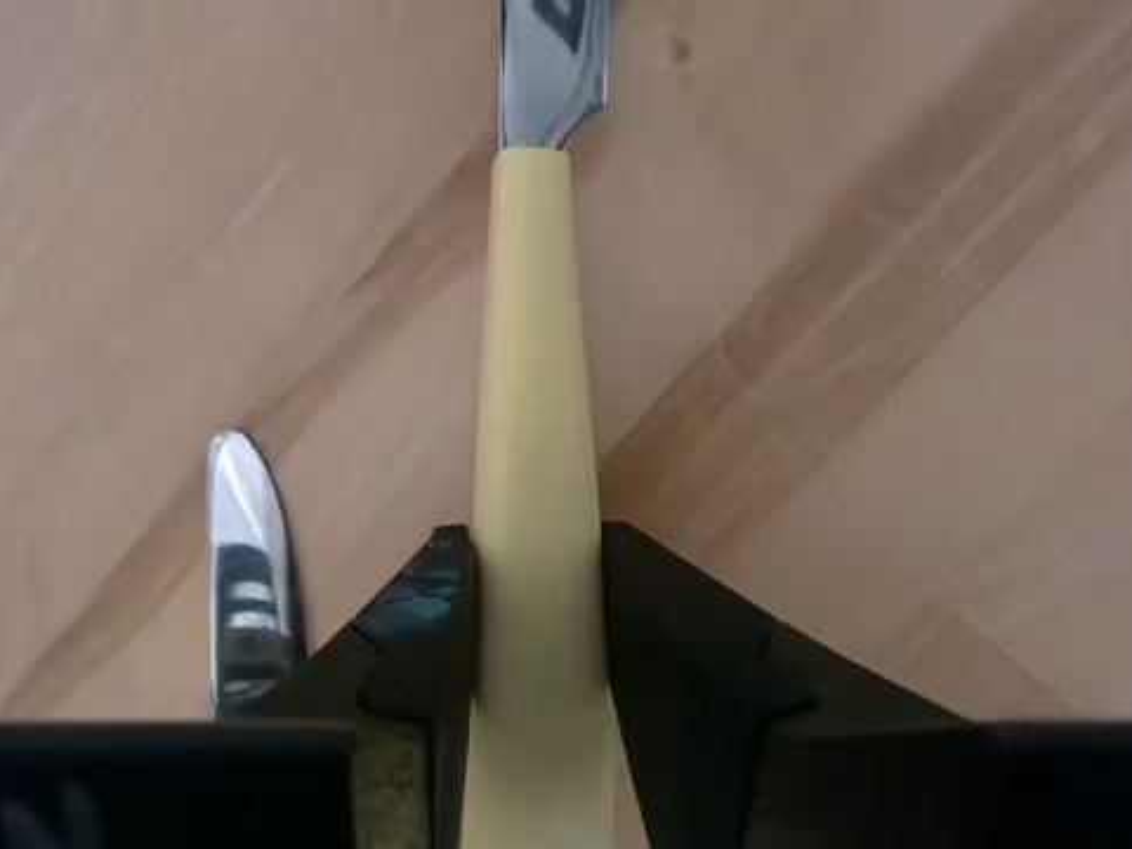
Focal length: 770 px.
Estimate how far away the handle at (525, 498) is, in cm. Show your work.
Real span ≈ 1.6 cm
Opposite edges: (475, 497), (598, 501)
Apparent span = sqrt((598 - 475)^2 + (501 - 497)^2) = 123 px
Distance = focal length * real span / apparent span = 770 * 1.6 / 123 = 10.0 cm
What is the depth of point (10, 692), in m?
0.127
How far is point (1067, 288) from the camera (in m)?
0.106
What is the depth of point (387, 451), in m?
0.119
